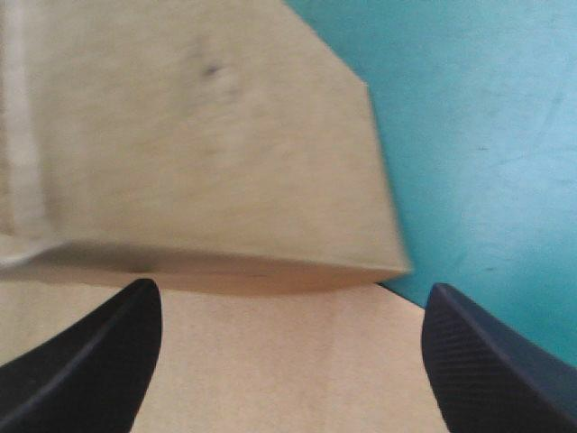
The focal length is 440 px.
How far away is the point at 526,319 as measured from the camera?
0.637 feet

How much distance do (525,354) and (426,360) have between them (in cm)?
3.8

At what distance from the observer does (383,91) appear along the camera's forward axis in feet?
0.776

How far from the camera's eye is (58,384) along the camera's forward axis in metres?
0.072

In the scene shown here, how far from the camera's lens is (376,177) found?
21.7 centimetres

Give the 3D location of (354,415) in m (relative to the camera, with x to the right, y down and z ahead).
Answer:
(0.034, 0.110, 0.225)

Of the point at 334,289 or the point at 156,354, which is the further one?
the point at 334,289

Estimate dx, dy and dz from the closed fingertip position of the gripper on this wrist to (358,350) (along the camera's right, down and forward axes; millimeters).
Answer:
(35, 47, 105)

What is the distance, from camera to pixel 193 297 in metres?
0.285

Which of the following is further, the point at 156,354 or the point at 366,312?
the point at 366,312

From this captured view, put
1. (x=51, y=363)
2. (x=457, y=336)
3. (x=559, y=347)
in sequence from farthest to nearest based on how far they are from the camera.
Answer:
(x=559, y=347), (x=457, y=336), (x=51, y=363)

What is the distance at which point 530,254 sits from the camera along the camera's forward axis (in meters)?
0.196

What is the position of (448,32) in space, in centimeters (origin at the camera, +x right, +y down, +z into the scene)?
(8.0, -8.0, 22.2)

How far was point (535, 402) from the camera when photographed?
0.071 metres

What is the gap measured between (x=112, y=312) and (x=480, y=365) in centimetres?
7.8

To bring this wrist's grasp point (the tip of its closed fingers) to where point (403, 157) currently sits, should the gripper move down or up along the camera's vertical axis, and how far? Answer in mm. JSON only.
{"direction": "up", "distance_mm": 52}

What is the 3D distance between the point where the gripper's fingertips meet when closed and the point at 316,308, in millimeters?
123

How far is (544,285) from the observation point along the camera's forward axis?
0.630 ft

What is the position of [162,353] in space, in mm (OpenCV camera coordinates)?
(-81, 103, 294)

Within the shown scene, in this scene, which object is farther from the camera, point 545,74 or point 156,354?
point 545,74

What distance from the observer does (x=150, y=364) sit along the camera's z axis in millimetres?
114

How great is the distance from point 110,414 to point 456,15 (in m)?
0.221

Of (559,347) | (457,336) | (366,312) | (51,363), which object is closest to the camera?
(51,363)

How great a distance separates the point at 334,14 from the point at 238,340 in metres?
0.197

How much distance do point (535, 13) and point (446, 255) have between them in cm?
11.8

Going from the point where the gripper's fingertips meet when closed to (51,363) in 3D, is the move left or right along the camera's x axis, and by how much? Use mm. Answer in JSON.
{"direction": "left", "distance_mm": 42}

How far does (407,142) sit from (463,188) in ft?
0.117
